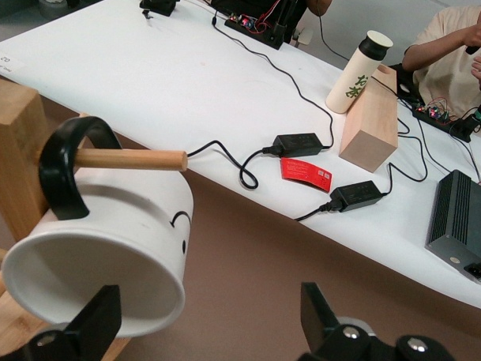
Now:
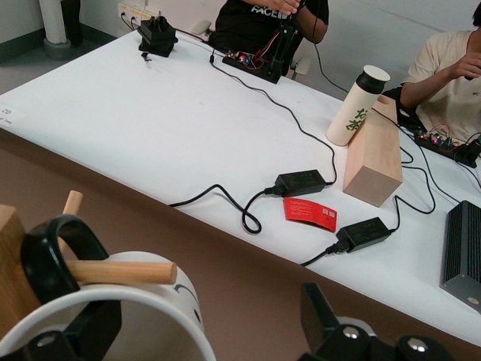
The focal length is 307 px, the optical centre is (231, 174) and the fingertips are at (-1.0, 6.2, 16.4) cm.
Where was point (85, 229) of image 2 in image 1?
[107, 131]
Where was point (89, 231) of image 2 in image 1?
[110, 133]
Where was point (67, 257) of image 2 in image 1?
[85, 147]
